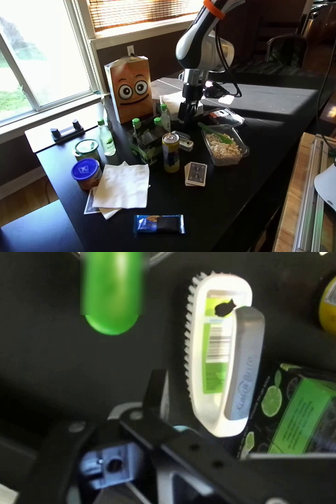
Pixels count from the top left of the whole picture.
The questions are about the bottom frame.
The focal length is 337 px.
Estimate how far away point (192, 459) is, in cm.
8.7
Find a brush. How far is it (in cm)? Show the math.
Pixel: (218, 356)
Endpoints: (214, 436), (229, 274)
Span in pixels = sqrt((229 - 214)^2 + (436 - 274)^2) = 163 px
Actual span: about 10.2 cm
Depth = focal length * actual span / span in pixels = 337 * 10.2 / 163 = 21.1 cm
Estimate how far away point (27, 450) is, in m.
0.19
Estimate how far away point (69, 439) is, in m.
0.10
